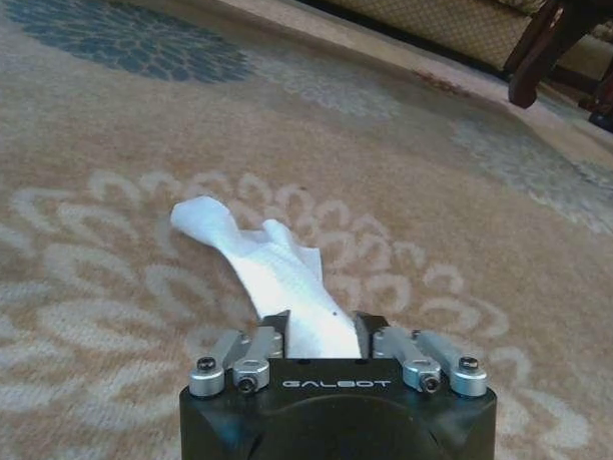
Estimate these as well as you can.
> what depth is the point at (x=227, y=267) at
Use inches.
around 11.8 inches
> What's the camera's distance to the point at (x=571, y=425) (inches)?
around 11.2 inches
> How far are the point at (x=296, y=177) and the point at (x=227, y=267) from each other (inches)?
around 6.9 inches
